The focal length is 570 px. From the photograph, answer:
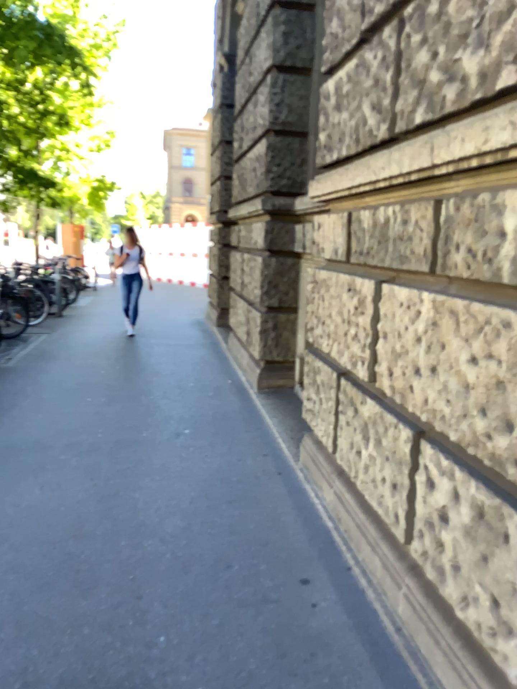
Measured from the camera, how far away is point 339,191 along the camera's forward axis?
9.16 ft

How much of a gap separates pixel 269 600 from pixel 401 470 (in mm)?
776

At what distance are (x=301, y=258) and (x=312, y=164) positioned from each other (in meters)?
0.80

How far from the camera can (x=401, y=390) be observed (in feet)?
7.05

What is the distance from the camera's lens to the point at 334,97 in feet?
9.77

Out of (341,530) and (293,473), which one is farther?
(293,473)

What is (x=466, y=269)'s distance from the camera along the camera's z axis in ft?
5.51

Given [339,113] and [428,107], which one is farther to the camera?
[339,113]

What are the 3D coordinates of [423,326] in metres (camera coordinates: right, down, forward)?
(0.56, -0.06, 1.95)

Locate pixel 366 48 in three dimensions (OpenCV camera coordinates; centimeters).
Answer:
(47, -130, 253)

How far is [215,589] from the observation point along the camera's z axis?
2.39 metres

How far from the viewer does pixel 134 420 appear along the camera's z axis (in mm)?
4539

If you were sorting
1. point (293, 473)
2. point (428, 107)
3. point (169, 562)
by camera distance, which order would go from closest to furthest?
point (428, 107) → point (169, 562) → point (293, 473)

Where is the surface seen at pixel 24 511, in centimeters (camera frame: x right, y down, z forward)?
(-126, 91, 306)

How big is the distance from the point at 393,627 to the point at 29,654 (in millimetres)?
1316

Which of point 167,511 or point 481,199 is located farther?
point 167,511

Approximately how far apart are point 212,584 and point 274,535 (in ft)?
1.59

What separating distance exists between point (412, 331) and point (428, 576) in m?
0.84

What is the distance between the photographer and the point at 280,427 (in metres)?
4.32

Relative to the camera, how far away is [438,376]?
6.07 feet

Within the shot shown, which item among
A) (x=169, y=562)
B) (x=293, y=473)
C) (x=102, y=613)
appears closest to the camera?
(x=102, y=613)

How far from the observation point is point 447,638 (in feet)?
5.93

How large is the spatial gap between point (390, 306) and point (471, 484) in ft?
2.64
